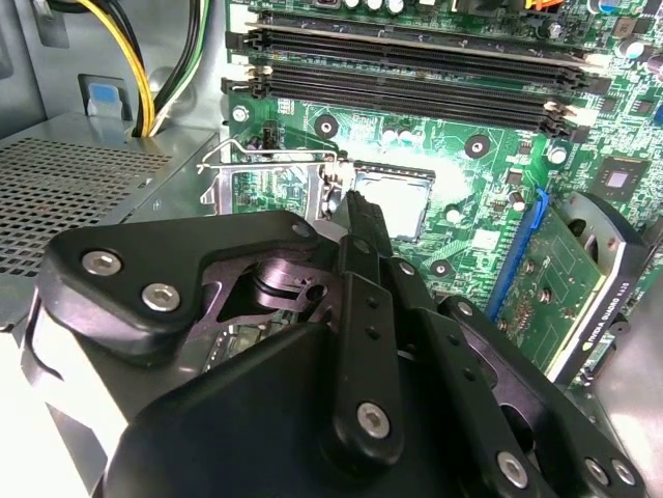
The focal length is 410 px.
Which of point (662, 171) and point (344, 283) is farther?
point (662, 171)

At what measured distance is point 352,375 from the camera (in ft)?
0.230

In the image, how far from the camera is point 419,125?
200 mm

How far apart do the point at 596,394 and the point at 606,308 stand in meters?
0.158

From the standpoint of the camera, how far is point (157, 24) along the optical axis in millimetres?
196

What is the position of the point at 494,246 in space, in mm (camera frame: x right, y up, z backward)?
(93, 0, -232)

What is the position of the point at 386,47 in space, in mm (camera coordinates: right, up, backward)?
(24, 86, -175)

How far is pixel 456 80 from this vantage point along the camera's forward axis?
0.187 meters

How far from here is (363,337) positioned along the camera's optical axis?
0.266 ft

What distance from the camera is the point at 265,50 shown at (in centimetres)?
18.2

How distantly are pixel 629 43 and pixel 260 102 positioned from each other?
0.162 m

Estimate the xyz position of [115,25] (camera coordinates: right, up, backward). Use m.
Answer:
(-0.081, 0.083, -0.153)

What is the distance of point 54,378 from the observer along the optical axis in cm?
7.6

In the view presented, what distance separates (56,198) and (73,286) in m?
0.106

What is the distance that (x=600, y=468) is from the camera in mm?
80

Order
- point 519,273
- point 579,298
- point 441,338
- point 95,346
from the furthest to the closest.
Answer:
point 519,273, point 579,298, point 441,338, point 95,346

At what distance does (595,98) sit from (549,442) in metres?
0.162

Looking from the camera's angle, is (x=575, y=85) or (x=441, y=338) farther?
(x=575, y=85)

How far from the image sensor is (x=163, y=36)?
199 mm

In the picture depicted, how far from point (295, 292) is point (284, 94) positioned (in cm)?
11.7

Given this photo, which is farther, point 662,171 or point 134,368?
point 662,171

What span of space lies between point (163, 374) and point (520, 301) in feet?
0.632

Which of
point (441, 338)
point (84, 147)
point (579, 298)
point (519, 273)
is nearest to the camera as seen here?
point (441, 338)
